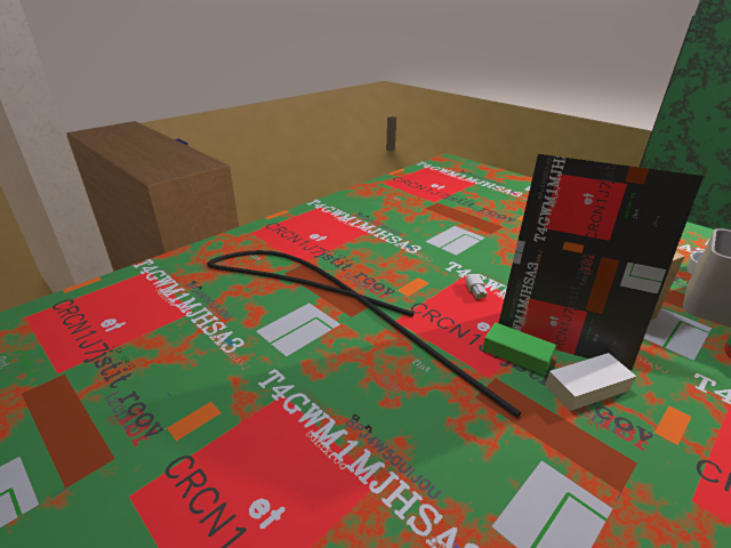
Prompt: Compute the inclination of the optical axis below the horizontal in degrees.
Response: 33

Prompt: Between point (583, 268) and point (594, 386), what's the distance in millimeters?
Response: 104

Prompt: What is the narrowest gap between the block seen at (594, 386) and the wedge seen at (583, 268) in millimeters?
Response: 6

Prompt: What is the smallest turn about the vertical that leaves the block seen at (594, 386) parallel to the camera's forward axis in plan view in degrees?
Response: 69

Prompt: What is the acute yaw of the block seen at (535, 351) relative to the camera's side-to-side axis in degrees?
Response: 33

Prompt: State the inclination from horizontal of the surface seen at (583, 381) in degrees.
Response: 0

